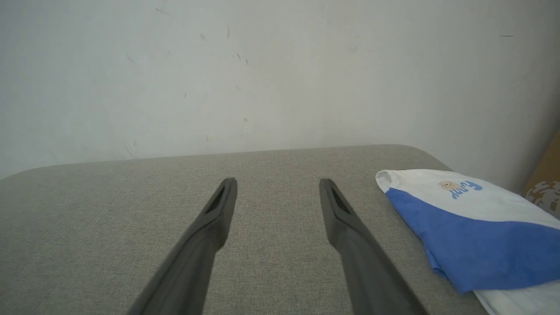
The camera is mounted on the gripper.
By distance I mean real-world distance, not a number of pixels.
| Distance (the spot at pixel (212, 148), the spot at pixel (422, 50)) | 63 cm. |
| depth of the spot at pixel (427, 124) | 62 cm. |
| direct distance the spot at pixel (477, 297)–the spot at pixel (427, 124) | 57 cm. |
